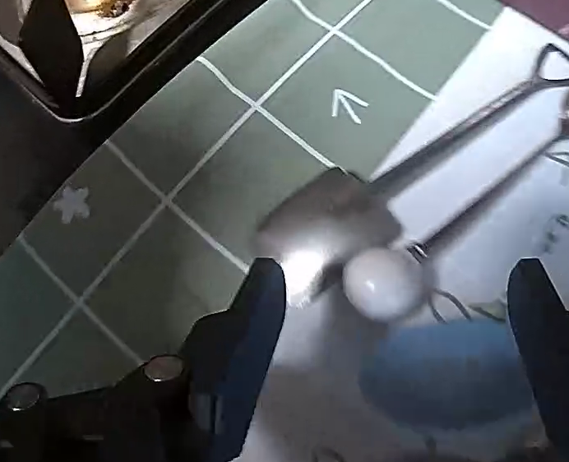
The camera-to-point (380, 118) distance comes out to 18 centimetres.
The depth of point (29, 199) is 19 centimetres.
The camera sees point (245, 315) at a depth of 10 centimetres.
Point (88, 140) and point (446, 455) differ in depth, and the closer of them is point (446, 455).
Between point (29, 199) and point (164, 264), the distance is 7 centimetres.
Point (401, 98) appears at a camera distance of 18 centimetres.
